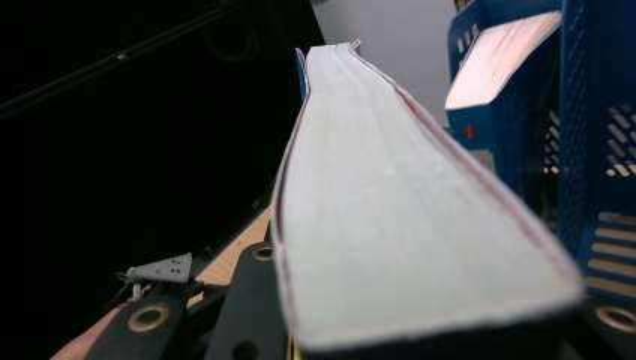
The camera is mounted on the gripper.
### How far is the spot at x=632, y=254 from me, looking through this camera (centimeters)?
That's 32.8 centimeters.

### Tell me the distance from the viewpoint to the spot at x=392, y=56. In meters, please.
It's roughly 1.623 meters from the lens.

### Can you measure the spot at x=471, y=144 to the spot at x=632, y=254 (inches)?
I get 10.1 inches.

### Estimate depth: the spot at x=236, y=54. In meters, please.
That's 1.603 meters.

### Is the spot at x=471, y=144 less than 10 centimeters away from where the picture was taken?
nope

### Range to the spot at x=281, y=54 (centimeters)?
Somewhere near 160.3 centimeters.

